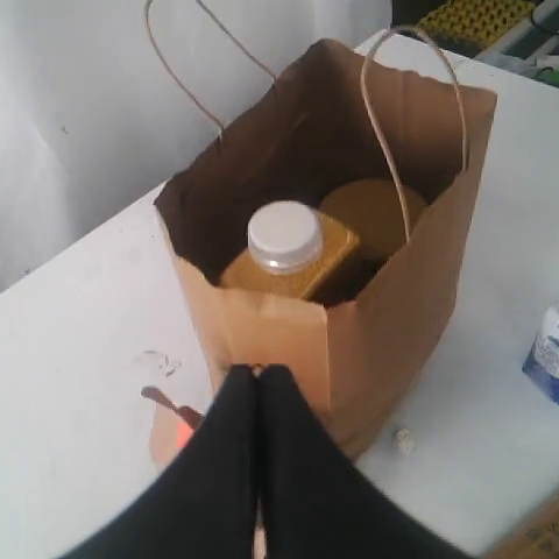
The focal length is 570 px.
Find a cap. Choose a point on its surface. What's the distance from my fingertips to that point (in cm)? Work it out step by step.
Where the fingertips would meet: pixel (258, 406), depth ≈ 12.0 cm
Cap: pixel (283, 232), depth ≈ 30.9 cm
Forward = object depth − fingertip depth = 30.9 − 12.0 = 18.9 cm
Right of the fingertips ≈ 1.6 cm
Down from the fingertips ≈ -4.3 cm
Straight-line distance = √(forward² + right² + down²) = √(18.9² + 1.6² + (-4.3)²) = 19.4 cm
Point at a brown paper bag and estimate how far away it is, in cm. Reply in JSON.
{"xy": [356, 354], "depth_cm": 33.0}
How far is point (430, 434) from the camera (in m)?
0.498
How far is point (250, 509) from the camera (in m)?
0.072
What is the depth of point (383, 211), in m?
0.457
